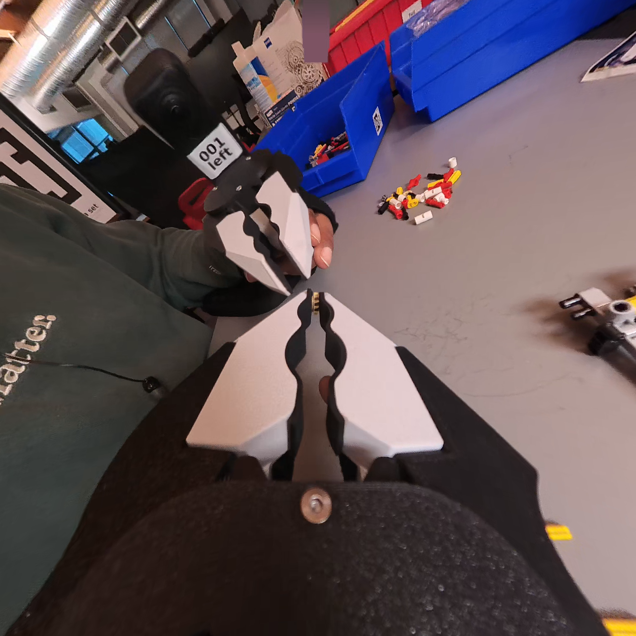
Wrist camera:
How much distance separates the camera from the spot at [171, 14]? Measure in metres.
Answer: 4.894 metres.
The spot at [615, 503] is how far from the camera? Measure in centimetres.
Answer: 10.6 centimetres.
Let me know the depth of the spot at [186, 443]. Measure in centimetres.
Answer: 6.4 centimetres.
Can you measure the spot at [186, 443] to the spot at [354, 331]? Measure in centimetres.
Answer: 6.4 centimetres.
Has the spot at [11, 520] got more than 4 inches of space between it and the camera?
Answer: Yes.
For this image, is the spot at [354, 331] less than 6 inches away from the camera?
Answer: Yes.
